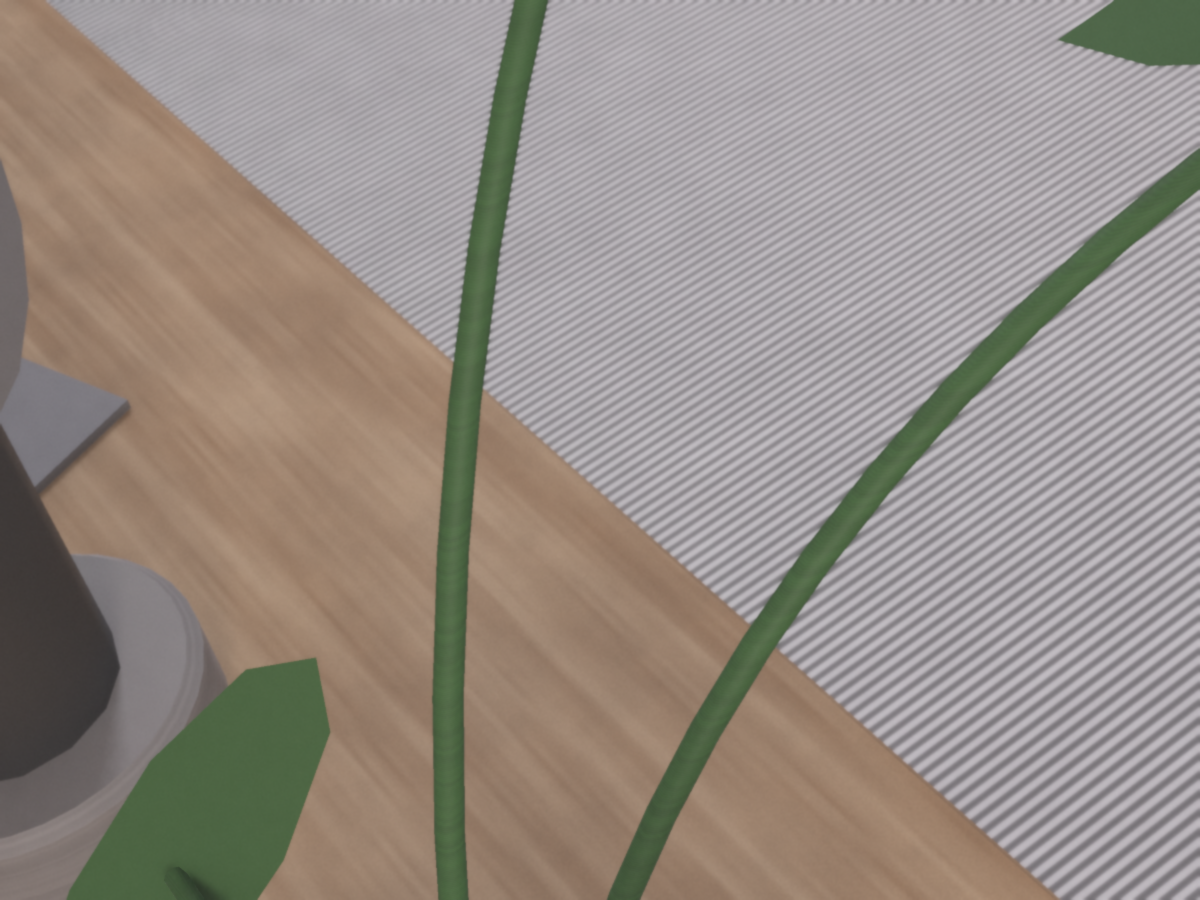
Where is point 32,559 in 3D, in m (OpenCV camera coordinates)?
(-0.152, 0.029, 0.578)

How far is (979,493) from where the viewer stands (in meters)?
1.76

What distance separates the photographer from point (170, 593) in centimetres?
64.6

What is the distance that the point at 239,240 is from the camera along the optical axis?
0.83 m

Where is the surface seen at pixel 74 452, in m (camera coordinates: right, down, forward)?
(-0.183, 0.001, 0.751)

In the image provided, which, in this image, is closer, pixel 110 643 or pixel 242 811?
pixel 242 811

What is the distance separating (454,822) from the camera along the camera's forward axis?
27.0cm

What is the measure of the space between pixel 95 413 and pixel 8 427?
0.03 m

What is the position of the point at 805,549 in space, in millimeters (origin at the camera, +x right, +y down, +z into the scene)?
(24, 12, 256)

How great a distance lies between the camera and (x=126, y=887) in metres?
0.38

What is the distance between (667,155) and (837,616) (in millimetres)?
650

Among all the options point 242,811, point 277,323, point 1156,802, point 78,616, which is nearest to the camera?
point 242,811

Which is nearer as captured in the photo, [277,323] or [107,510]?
[107,510]

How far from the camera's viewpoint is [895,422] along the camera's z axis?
1834mm

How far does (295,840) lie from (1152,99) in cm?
165.6

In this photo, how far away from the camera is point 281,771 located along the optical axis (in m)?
0.36

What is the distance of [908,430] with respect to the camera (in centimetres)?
25.3

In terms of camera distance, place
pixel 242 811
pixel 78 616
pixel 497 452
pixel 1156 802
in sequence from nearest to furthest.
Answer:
1. pixel 242 811
2. pixel 78 616
3. pixel 497 452
4. pixel 1156 802

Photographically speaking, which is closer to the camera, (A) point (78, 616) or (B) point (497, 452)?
(A) point (78, 616)

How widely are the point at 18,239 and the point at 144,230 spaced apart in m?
0.30

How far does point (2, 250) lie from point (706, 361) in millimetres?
1417

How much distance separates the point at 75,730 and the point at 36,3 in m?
0.49

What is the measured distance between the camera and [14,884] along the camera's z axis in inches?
23.49
